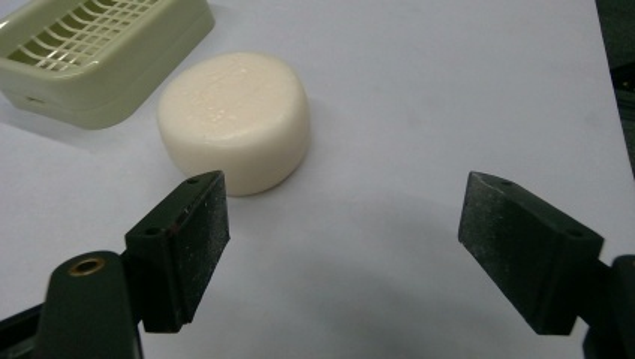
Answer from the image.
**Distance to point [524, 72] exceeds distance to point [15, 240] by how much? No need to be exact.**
Point [524, 72] sits 48 millimeters further back.

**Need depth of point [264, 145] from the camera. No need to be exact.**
Somewhere near 127 millimeters.

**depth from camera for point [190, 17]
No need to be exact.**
The camera is 206 millimeters from point [190, 17].

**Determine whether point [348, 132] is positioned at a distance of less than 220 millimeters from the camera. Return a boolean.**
True

